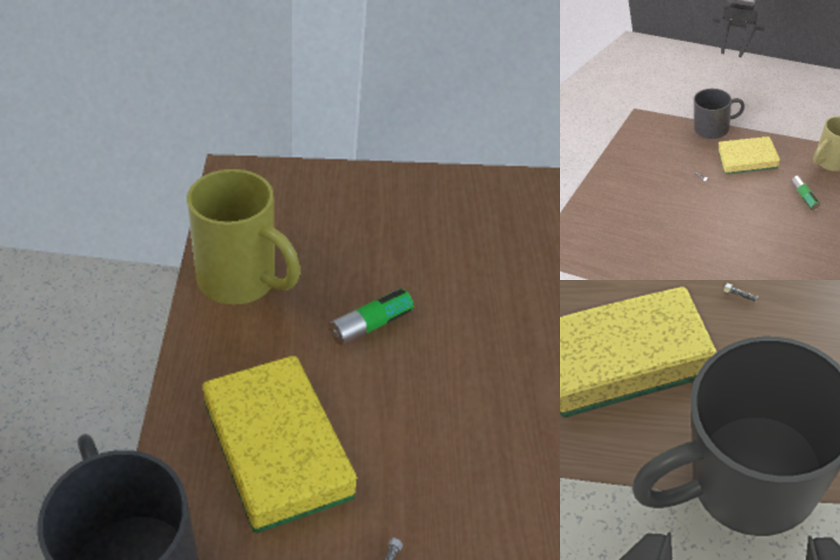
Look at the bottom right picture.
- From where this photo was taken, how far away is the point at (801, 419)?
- 10.7 in
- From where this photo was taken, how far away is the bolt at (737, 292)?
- 14.0 in
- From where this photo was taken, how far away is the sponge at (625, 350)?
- 11.5 in
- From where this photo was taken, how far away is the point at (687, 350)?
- 11.5 in
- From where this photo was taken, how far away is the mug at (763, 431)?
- 11.2 in
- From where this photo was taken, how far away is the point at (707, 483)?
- 8.9 in
